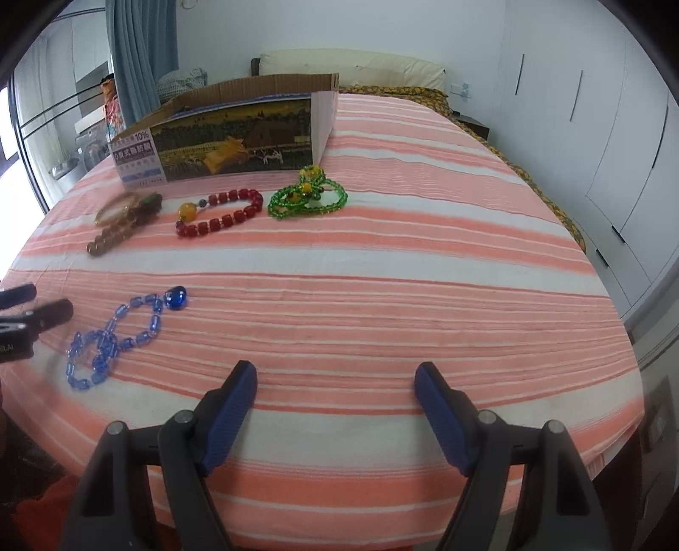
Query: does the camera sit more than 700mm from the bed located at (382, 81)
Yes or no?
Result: Yes
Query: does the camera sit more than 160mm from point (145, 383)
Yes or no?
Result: No
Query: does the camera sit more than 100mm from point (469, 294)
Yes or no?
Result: Yes
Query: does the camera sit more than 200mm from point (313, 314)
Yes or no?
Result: No
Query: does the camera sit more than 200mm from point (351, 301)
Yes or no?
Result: No
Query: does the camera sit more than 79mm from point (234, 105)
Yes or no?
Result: Yes
